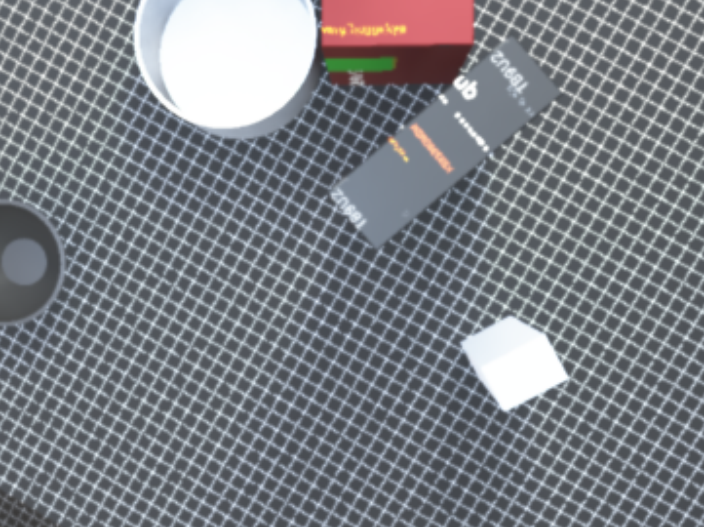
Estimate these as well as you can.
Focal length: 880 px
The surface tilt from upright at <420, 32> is 90 degrees.
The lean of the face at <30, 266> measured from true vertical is 90 degrees.
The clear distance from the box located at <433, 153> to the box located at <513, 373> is 8.3 centimeters.
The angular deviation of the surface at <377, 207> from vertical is 90 degrees.
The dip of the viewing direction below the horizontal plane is 88 degrees.
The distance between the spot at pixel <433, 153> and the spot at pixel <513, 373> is 16.2 centimeters.
